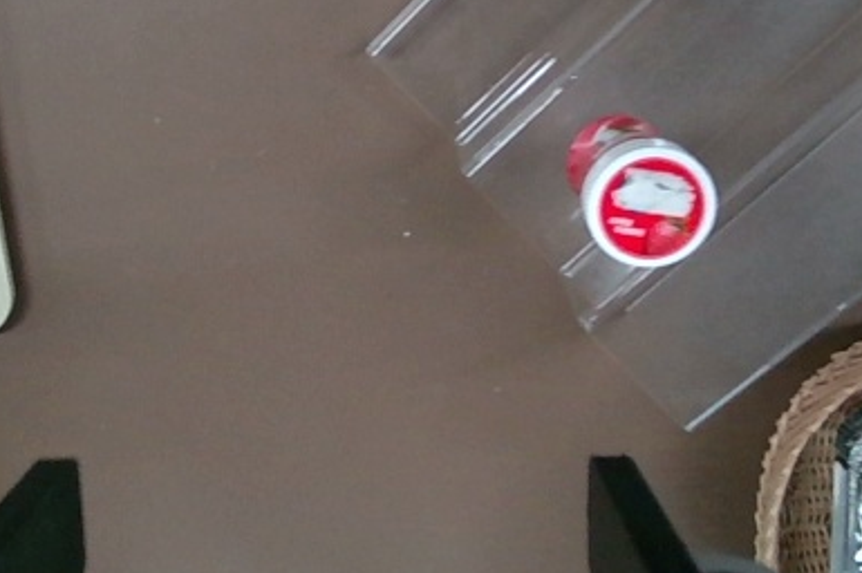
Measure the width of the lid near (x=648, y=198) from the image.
2.2 in.
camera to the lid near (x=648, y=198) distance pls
14.3 in.
